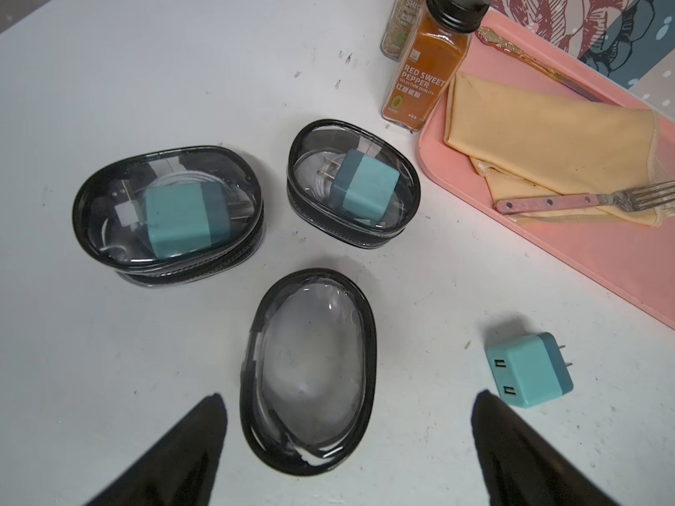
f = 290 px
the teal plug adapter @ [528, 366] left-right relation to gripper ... right
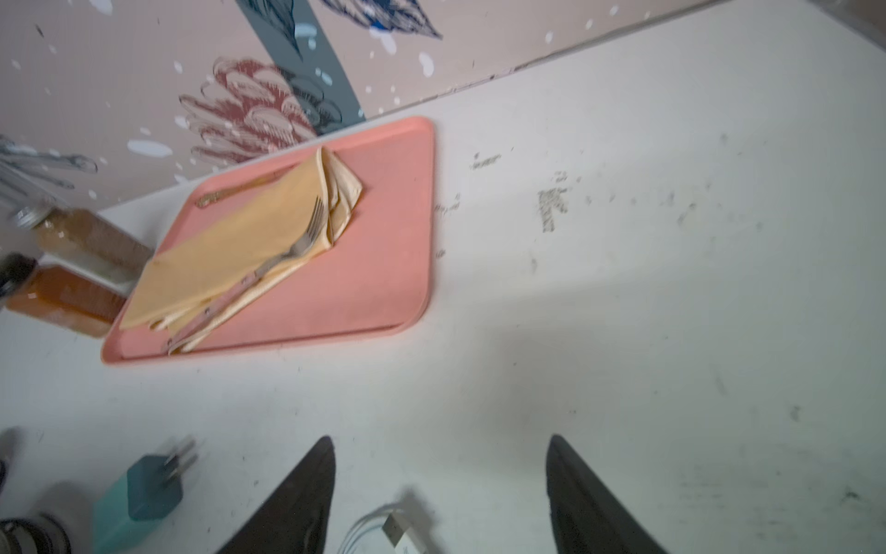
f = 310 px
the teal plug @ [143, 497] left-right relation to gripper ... left
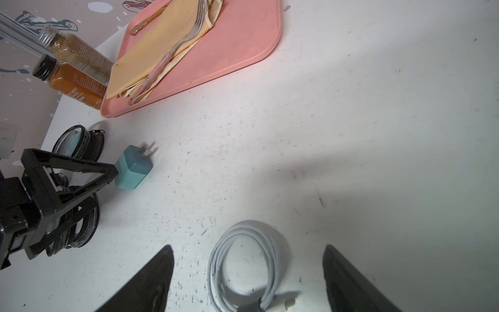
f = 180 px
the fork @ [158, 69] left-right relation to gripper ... left
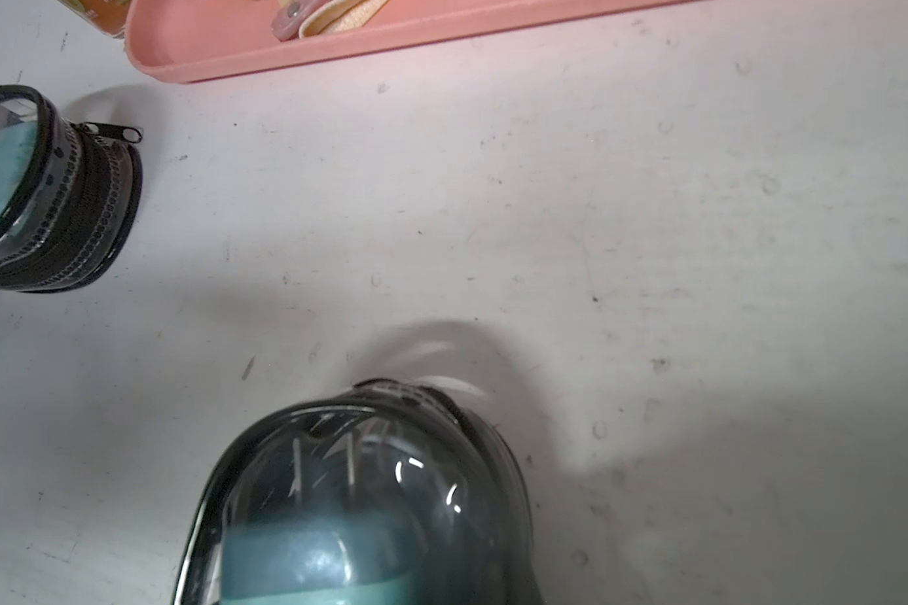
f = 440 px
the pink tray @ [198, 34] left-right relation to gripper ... left
